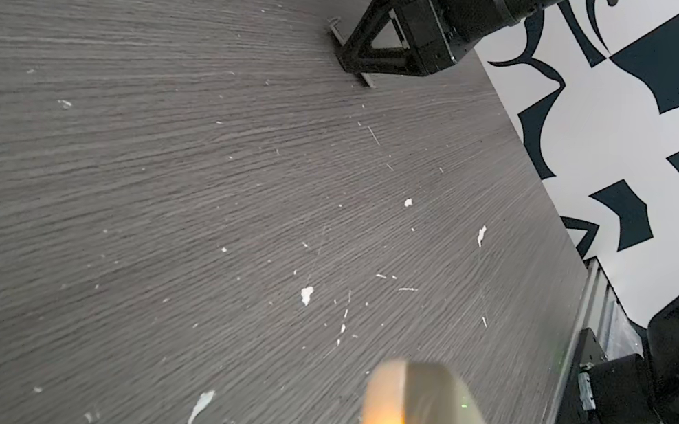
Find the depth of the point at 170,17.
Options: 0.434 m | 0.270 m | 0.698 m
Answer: 0.270 m
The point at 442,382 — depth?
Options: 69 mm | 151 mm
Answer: 69 mm
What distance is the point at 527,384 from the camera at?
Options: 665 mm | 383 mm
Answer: 383 mm
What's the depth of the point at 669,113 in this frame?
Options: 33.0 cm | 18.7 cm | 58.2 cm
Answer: 58.2 cm
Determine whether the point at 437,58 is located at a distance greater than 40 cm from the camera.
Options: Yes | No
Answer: No
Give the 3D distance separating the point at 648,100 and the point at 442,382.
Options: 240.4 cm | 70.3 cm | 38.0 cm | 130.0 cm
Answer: 70.3 cm
